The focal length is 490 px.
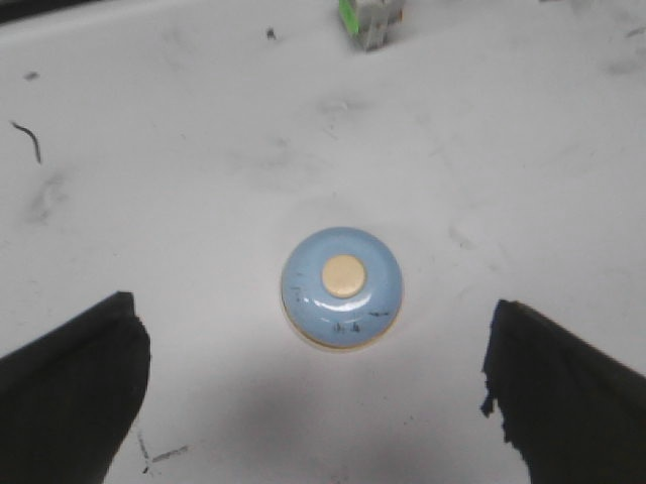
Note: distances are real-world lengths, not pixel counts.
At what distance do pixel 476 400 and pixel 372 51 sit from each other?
0.689ft

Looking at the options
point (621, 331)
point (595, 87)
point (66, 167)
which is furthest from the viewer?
point (595, 87)

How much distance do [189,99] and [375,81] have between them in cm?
11.3

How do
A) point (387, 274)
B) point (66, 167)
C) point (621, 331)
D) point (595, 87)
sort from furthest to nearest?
point (595, 87) → point (66, 167) → point (621, 331) → point (387, 274)

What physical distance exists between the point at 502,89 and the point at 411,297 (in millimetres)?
143

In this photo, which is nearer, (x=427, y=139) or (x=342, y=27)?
(x=427, y=139)

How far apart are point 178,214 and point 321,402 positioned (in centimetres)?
12.5

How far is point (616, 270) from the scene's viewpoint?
0.875ft

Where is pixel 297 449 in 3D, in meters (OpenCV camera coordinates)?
(-0.013, 0.108, 0.234)

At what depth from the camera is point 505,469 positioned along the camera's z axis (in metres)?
0.234

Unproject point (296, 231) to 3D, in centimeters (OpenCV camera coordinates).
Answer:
(-1.5, 0.6, 27.1)

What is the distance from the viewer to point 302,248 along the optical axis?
0.782 ft

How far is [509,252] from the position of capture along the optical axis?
0.269m

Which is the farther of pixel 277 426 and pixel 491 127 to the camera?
pixel 491 127

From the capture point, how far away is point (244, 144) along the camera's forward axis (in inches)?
11.30

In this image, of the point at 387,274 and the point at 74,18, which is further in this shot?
the point at 74,18

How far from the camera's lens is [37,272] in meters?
0.258

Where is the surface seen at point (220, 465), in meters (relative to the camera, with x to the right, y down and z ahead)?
(-0.048, 0.114, 0.231)

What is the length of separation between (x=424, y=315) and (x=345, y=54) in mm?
166

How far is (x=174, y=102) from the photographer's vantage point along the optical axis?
29.5 cm

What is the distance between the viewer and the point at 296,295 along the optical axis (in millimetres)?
230

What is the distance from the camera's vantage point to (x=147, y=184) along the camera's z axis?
0.908 feet

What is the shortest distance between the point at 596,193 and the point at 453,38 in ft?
0.419
